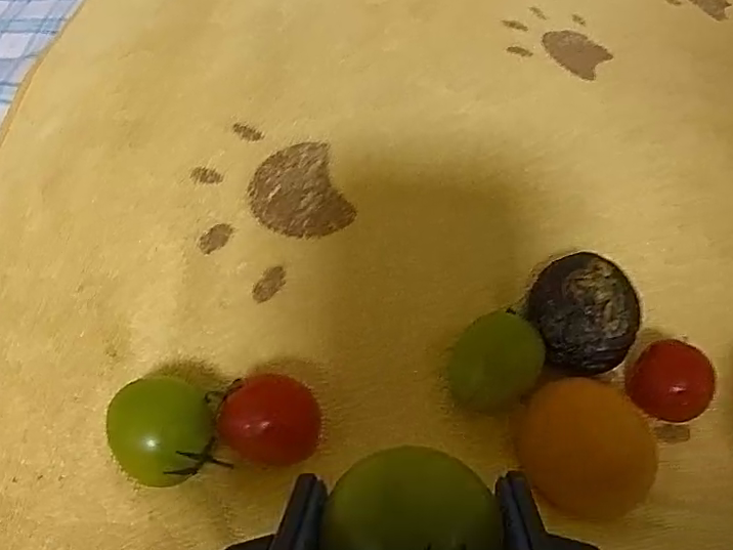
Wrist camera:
Q: Looking at the red tomato near (266,419), how wide is it in cm? Roughly is fine. Number only.
A: 3
Q: The large green tomato near (159,419) is how far from the camera in cm? Roughly is fine. Number only.
A: 15
Q: Estimate how far from the lens the red tomato near (266,419) is. I need it in cm. Roughly is fine. Number only.
A: 16
